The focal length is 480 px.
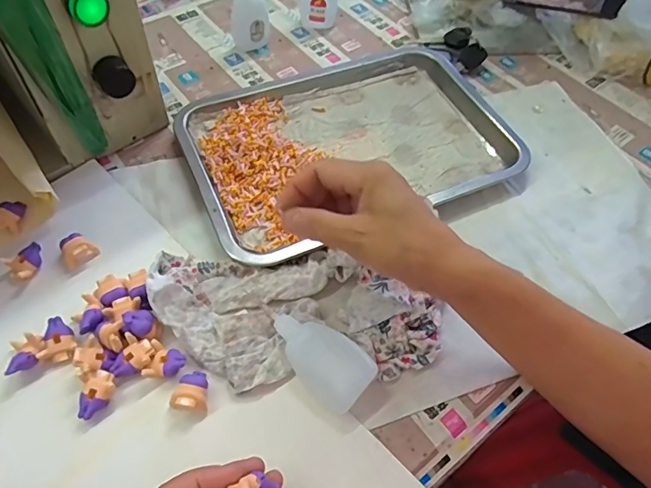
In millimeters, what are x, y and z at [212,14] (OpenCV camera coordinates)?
(-142, -289, 609)

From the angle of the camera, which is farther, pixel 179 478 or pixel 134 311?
pixel 134 311

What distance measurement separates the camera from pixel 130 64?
0.424 meters

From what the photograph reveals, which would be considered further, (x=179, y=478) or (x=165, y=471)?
(x=165, y=471)

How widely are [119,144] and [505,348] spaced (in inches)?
15.35

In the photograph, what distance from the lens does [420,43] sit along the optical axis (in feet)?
1.926

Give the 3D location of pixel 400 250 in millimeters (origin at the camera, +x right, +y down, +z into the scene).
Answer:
(47, 4, 302)

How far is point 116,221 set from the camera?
0.422 m

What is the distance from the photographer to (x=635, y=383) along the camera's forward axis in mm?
306

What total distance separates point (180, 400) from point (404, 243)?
185 mm

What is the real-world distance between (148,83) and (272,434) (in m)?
0.329

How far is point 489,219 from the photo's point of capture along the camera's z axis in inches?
17.53

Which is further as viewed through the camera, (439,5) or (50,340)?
(439,5)

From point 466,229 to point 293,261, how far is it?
160 mm

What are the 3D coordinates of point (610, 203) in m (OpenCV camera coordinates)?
(0.274, -0.039, 0.466)

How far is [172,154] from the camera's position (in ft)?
1.569

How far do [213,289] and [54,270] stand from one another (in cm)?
13.1

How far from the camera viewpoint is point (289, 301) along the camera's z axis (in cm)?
38.9

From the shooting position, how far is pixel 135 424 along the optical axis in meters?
0.334

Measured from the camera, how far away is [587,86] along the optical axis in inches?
22.35

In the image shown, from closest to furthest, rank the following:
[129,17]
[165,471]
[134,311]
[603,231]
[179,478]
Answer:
[179,478] < [165,471] < [134,311] < [129,17] < [603,231]

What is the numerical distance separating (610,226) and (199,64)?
46.3 cm

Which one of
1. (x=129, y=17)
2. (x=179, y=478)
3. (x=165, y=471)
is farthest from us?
(x=129, y=17)
